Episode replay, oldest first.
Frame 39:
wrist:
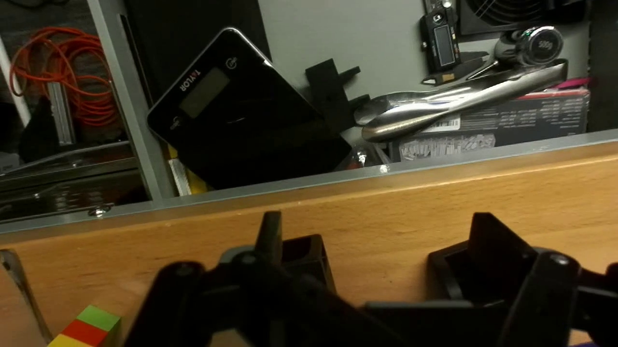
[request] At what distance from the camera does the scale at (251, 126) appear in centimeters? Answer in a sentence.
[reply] The scale at (251, 126) has a depth from the camera of 39.0 cm.
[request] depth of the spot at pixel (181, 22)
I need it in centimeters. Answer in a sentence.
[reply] The photo places the spot at pixel (181, 22) at a depth of 36.8 cm.
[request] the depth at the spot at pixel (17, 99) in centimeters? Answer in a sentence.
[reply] The distance between the lens and the spot at pixel (17, 99) is 122.3 cm.
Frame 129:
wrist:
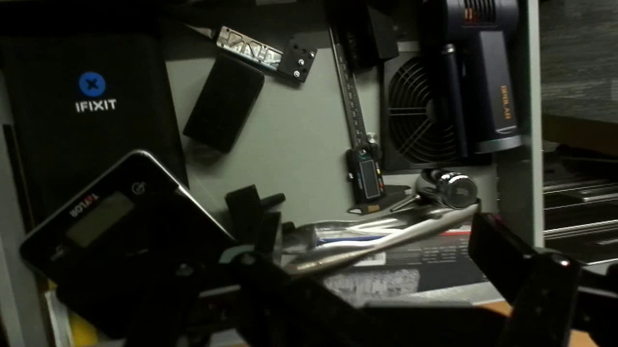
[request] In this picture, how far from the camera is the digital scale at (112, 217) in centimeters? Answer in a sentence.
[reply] The z-distance from the camera to the digital scale at (112, 217) is 32.4 cm.
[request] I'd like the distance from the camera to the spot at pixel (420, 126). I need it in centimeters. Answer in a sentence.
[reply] The camera sees the spot at pixel (420, 126) at a depth of 38.3 cm.
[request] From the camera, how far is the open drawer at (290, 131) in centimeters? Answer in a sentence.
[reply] The estimated depth of the open drawer at (290, 131) from the camera is 37.3 cm.
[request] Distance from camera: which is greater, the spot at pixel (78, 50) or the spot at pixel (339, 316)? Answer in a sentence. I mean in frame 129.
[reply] Ranking the spot at pixel (78, 50) and the spot at pixel (339, 316) by depth, the farther comes out as the spot at pixel (78, 50).
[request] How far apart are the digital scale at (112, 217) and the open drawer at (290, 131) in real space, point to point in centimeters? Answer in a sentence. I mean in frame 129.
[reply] The distance of the digital scale at (112, 217) from the open drawer at (290, 131) is about 18.8 cm.
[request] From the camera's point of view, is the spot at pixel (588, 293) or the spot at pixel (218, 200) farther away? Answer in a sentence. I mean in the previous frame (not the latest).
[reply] Between the spot at pixel (588, 293) and the spot at pixel (218, 200), the one that lies farther from the camera is the spot at pixel (218, 200).
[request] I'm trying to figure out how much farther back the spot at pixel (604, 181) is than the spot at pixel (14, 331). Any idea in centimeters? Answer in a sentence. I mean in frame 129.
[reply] From the camera, the spot at pixel (604, 181) is more distant than the spot at pixel (14, 331) by 36.2 cm.
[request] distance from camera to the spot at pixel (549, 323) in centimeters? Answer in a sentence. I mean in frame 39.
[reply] The spot at pixel (549, 323) is at a depth of 8.1 cm.
